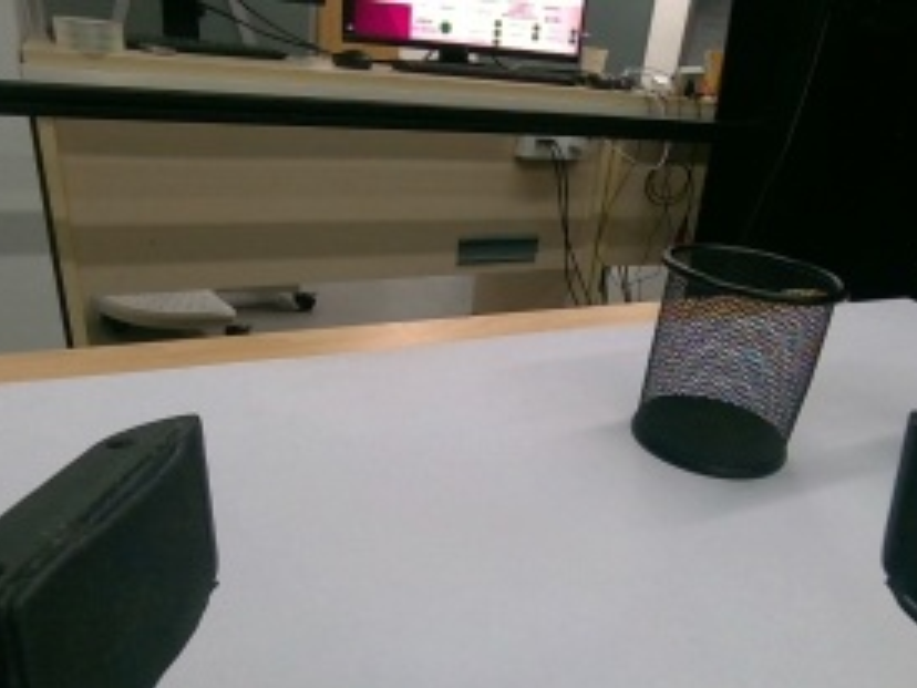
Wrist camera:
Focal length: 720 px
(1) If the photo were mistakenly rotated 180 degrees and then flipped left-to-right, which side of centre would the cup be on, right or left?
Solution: right
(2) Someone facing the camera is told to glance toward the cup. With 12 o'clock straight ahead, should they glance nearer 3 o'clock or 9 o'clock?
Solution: 9 o'clock
